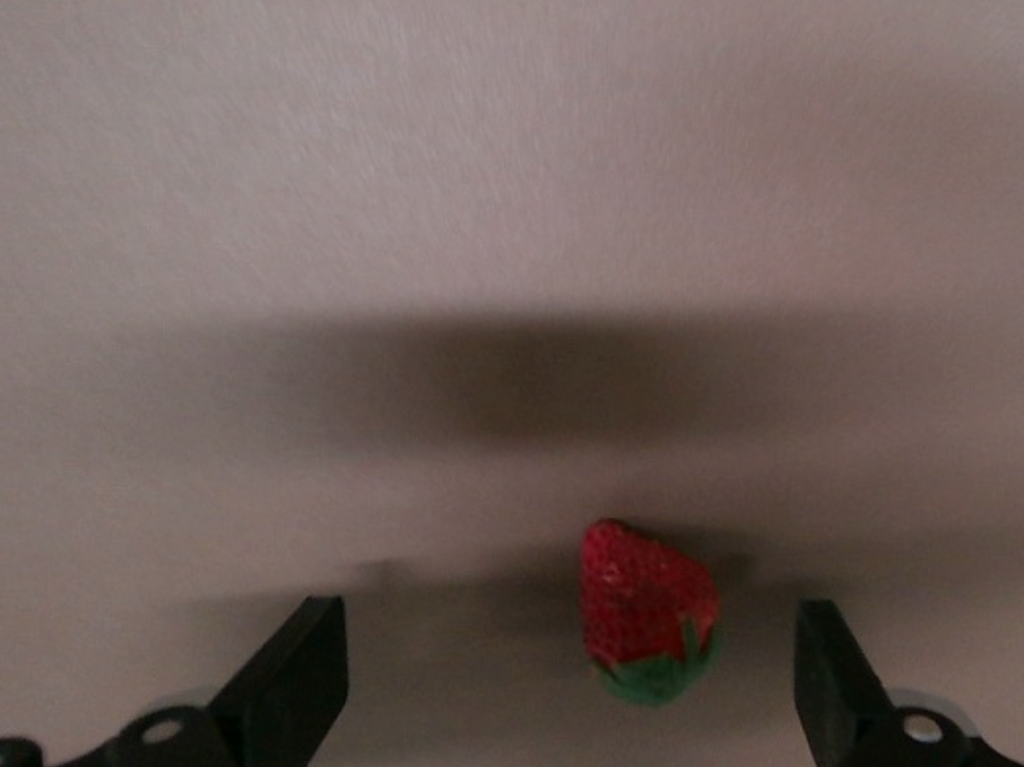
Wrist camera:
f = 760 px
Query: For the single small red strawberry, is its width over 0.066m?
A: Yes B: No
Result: B: No
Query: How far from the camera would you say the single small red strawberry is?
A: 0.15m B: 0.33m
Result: A: 0.15m
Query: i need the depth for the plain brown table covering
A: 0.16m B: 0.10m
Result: A: 0.16m
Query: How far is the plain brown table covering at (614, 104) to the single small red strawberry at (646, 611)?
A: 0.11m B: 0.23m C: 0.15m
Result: A: 0.11m
